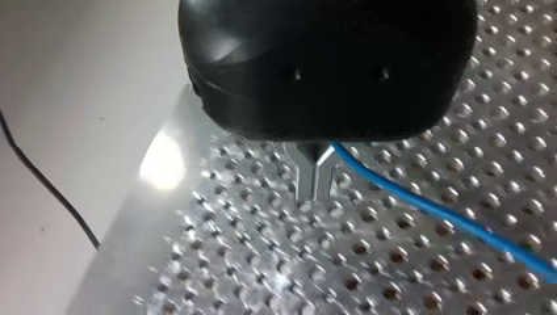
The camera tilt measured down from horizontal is 54 degrees.
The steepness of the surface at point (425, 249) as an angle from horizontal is 0 degrees.
